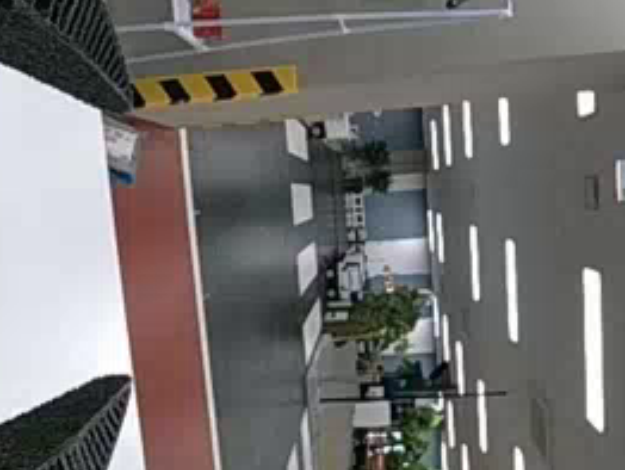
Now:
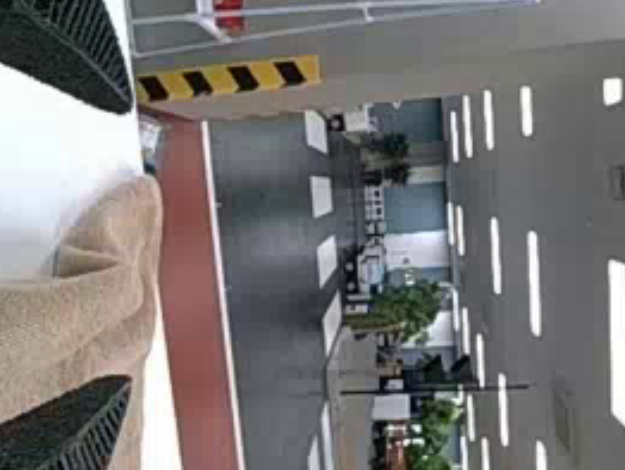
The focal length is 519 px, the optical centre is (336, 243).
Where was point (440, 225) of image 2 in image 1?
[420, 232]
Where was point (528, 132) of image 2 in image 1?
[505, 142]
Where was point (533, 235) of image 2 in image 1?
[510, 243]
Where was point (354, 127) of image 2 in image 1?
[335, 135]
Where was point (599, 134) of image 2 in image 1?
[574, 145]
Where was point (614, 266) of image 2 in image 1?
[588, 274]
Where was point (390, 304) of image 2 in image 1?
[370, 311]
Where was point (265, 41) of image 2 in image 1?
[245, 50]
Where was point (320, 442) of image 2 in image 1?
[300, 451]
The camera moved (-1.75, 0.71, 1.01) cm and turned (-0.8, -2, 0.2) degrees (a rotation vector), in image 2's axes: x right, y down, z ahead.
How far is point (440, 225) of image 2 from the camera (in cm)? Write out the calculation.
In image 1: (420, 232)
Lens distortion: small
Without the rotation = (420, 232) rotated by (0.8, 2, -0.2) degrees = (439, 224)
Shift in x = 439 − 440 = -1 px, too small to triangulate
Estimated depth ≈ 1072.3 cm
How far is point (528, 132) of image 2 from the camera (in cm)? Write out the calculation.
In image 1: (505, 142)
Lens distortion: small
Without the rotation = (505, 142) rotated by (0.8, 2, -0.2) degrees = (525, 133)
Shift in x = 525 − 528 = -3 px, too small to triangulate
Estimated depth ≈ 611.3 cm
